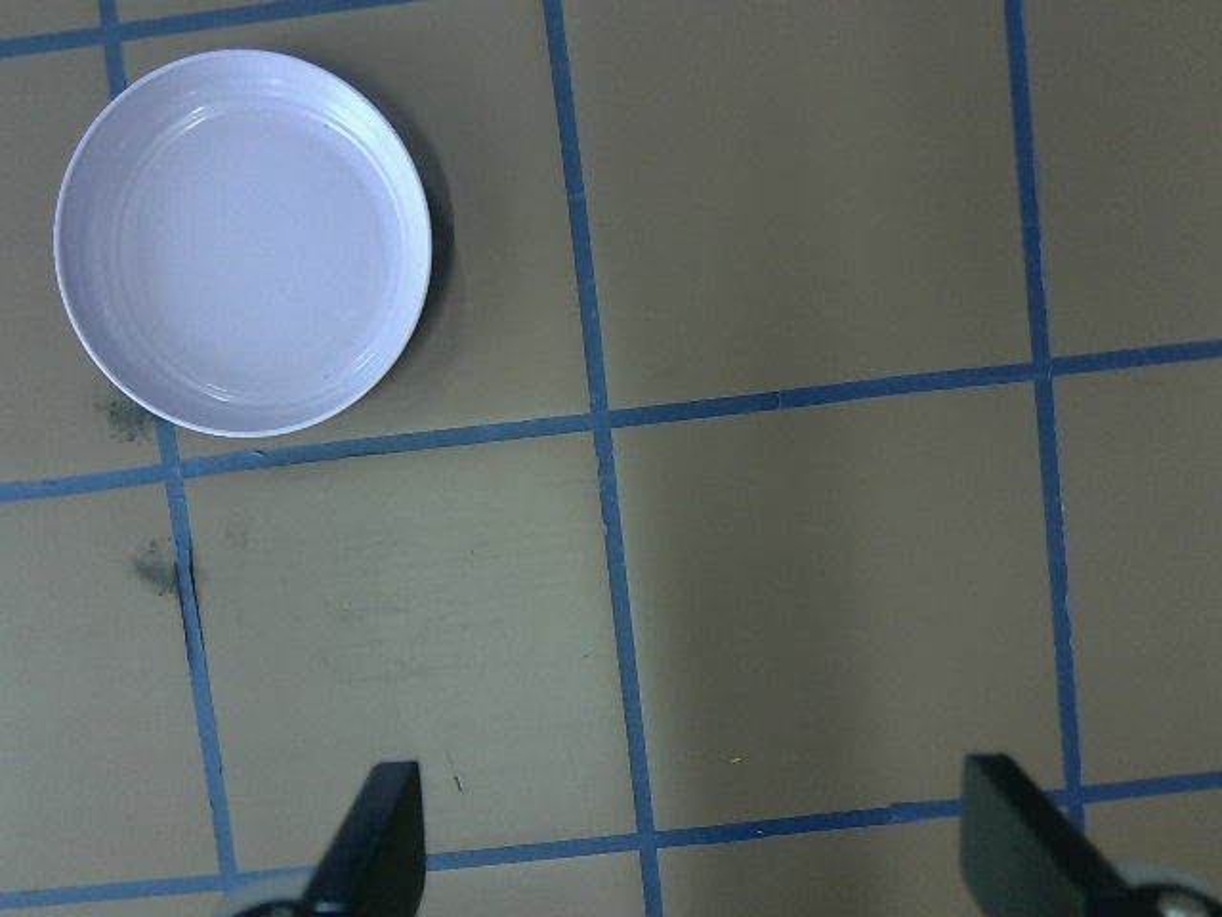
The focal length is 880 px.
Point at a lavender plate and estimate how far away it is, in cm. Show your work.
Position in the image: (245, 239)
Opposite edges: (241, 50), (241, 438)
Size in pixels = 438 − 50 = 388 px
True size ≈ 19.9 cm
Distance from the camera = focal length × true size / size in pixels = 880 × 19.9 / 388 = 45.1 cm
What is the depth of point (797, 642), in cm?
48.6
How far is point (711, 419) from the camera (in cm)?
48.0
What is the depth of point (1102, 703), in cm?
48.5
